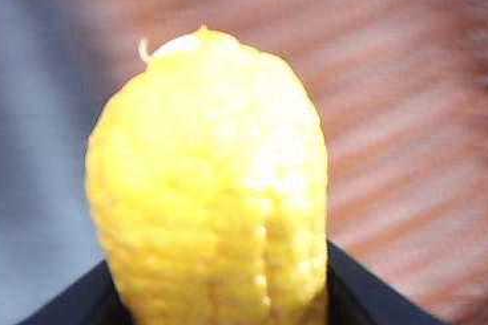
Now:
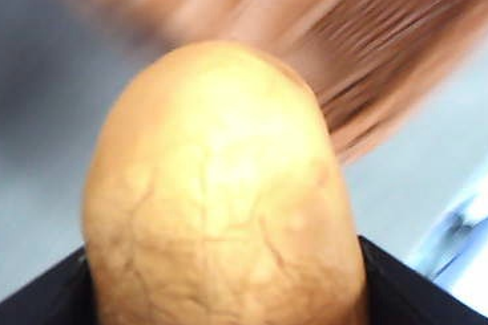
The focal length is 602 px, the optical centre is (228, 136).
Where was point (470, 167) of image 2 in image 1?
out of view
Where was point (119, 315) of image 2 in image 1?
moved
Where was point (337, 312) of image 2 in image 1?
moved
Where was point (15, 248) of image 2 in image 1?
out of view
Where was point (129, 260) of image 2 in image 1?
moved
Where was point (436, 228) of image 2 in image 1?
out of view
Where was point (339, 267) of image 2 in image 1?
moved
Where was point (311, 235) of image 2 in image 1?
moved
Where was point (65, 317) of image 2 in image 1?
on the gripper
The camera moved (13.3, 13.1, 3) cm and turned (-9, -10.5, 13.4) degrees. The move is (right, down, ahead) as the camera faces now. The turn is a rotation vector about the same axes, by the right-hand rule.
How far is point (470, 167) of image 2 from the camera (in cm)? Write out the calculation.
Same point in image 1: out of view, so can't triangulate
Depth ≈ 38.2 cm
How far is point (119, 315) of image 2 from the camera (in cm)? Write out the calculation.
Same point in image 1: it moved, so can't triangulate
Depth ≈ 10.2 cm
